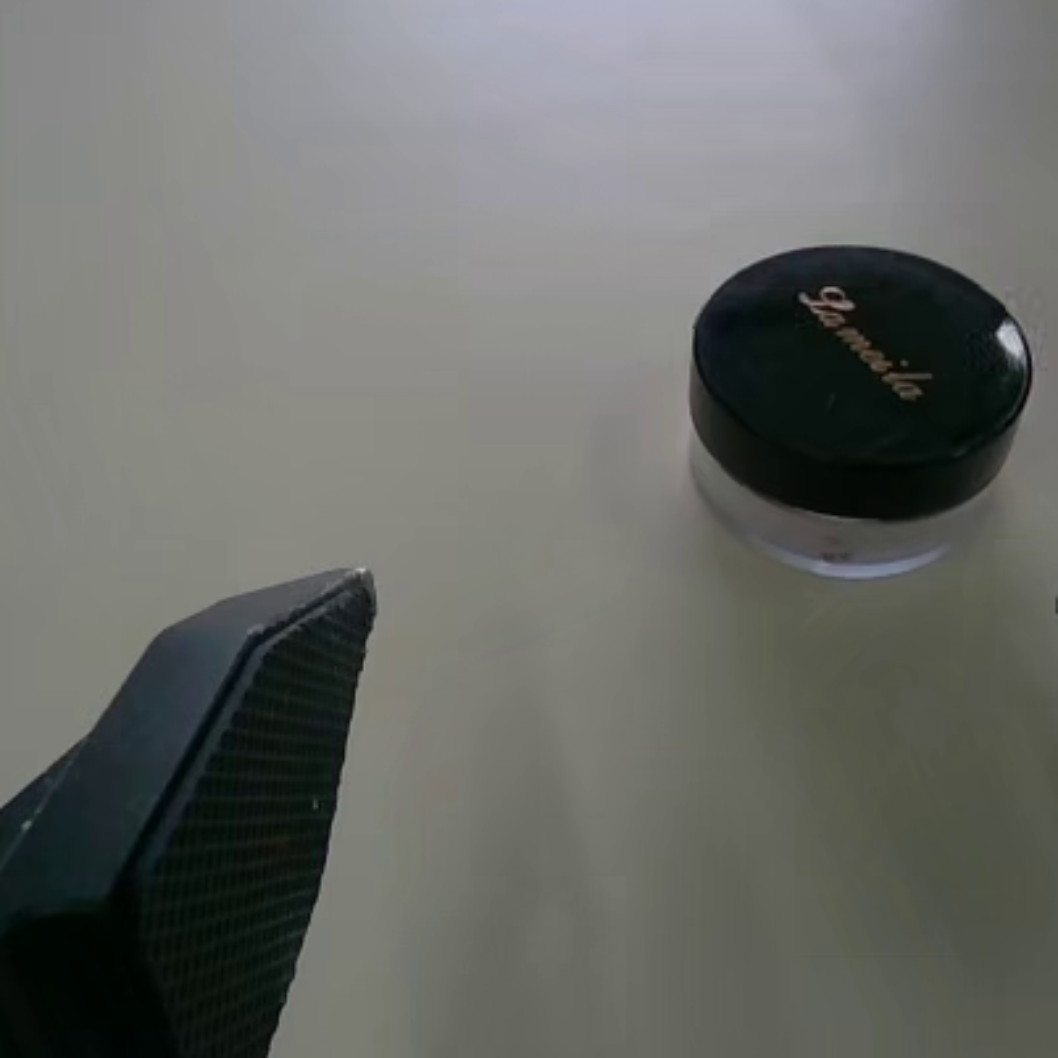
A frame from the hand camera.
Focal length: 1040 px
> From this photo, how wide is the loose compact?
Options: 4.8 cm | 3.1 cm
4.8 cm
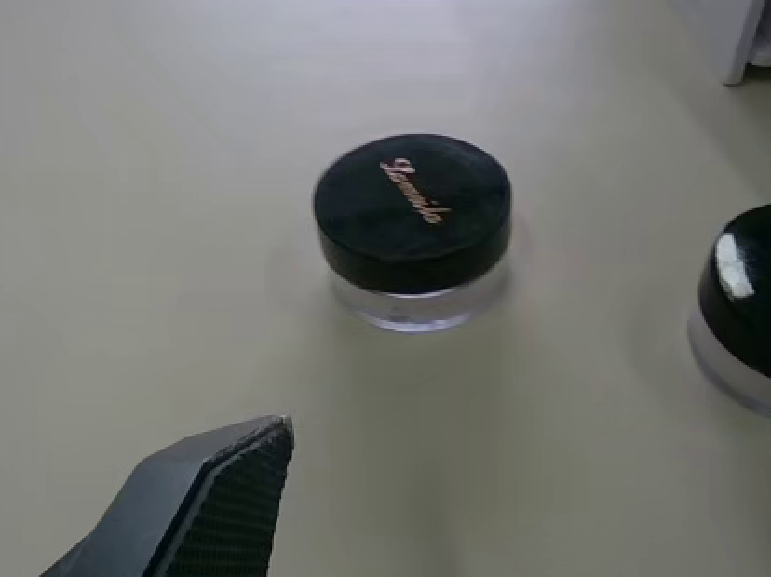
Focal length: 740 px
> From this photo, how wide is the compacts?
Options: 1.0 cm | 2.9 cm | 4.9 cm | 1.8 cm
4.9 cm
